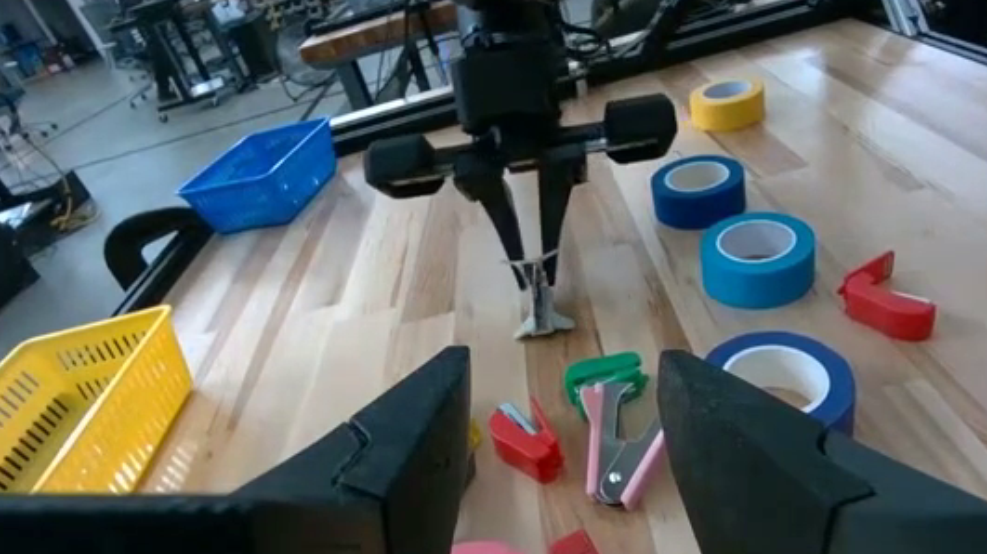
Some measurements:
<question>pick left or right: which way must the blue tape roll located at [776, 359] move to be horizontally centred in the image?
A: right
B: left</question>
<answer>B</answer>
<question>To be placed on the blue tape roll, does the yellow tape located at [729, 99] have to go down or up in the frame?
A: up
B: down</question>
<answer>B</answer>
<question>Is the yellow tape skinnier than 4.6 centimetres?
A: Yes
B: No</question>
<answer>B</answer>
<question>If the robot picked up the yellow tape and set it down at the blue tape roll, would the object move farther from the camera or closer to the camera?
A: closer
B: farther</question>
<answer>A</answer>
